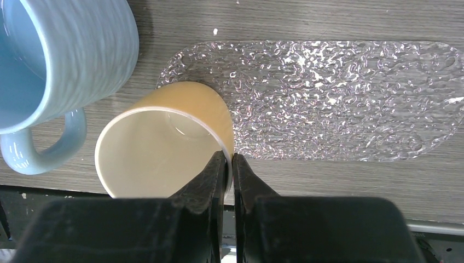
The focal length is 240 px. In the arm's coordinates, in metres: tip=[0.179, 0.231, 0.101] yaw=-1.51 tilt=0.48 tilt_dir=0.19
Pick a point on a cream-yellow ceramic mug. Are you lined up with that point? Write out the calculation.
Cream-yellow ceramic mug: at (158, 142)
Spot straight below the gripper: (236, 113)
Error right in the picture ≈ -0.057 m
Error up in the picture ≈ -0.007 m
Picture right, in the arm's axes = (cos(yaw), sin(yaw)) = (cos(-1.51), sin(-1.51)) = (0.061, -0.998)
Picture up, in the arm's axes = (-sin(yaw), cos(yaw)) = (0.998, 0.061)
Move = error right * picture right + error up * picture up = -0.057 * (0.061, -0.998) + (-0.007) * (0.998, 0.061) = (-0.010, 0.056) m
New position = tip + move = (0.179, 0.231) + (-0.010, 0.056) = (0.169, 0.287) m
Distance to move = sqrt((-0.010)^2 + 0.056^2) = 0.057 m
Lined up (within 0.02 m)? 0.057 >= 0.02, so no
